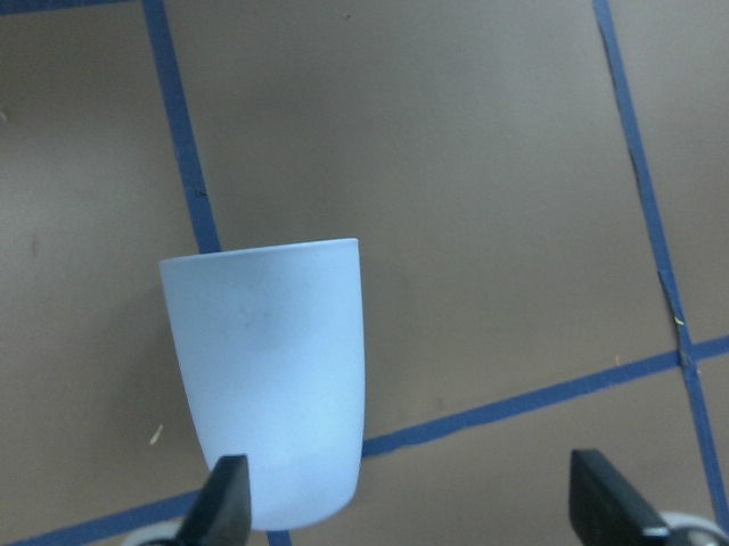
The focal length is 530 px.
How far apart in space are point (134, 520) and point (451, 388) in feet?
0.524

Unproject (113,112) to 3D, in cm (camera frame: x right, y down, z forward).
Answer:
(-11.7, -7.6, 24.5)

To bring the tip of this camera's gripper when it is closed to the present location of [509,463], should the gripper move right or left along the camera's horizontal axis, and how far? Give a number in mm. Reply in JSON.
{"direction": "right", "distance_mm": 62}

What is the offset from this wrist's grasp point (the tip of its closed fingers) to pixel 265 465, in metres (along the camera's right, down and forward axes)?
(-0.047, 0.010, 0.026)

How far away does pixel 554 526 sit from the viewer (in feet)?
0.906

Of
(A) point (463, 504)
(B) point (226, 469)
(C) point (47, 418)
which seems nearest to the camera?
(B) point (226, 469)

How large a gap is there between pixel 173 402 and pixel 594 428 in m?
0.216

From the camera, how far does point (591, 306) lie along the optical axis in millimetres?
288

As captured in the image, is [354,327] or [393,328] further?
[393,328]

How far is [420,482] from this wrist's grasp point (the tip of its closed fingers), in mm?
114

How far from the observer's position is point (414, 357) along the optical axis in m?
0.266

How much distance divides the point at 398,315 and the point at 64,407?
158 millimetres

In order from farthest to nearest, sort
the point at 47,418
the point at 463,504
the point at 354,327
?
the point at 463,504 > the point at 47,418 > the point at 354,327

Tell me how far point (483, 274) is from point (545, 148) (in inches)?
3.09

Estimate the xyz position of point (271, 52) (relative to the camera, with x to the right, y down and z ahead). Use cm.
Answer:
(-4.7, -11.0, 26.1)

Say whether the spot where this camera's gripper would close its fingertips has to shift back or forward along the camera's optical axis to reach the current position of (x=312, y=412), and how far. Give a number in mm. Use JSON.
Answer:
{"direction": "forward", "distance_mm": 26}

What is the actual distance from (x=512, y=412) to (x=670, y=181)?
0.530ft

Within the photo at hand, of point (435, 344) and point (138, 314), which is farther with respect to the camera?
point (435, 344)

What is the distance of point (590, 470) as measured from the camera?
133 mm

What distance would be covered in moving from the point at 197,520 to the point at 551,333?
21.8 centimetres

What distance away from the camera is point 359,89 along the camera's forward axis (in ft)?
0.883

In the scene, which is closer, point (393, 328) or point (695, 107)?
point (393, 328)

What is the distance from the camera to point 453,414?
0.882 ft

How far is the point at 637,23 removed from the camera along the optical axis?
0.304 m

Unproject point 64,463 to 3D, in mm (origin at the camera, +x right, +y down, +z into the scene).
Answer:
(-133, 83, 232)

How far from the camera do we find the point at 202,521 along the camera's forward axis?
0.370 ft

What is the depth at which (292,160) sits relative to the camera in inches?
10.24
